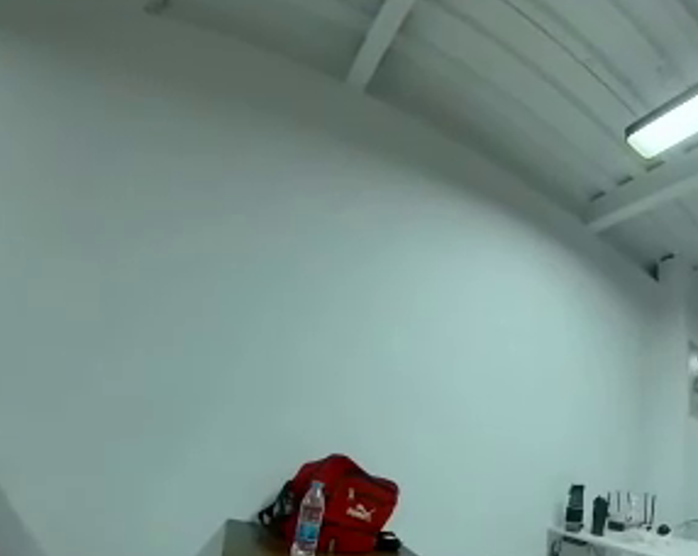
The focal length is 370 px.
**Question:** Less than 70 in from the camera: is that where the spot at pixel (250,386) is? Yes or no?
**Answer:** Yes.

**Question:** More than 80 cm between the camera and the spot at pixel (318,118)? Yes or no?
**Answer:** Yes.

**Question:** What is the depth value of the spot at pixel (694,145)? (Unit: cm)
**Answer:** 150.5 cm.

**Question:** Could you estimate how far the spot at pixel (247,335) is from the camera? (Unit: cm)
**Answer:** 133.7 cm.

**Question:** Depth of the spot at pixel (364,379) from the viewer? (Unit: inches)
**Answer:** 54.8 in.

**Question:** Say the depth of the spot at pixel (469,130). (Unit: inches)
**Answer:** 82.4 in.

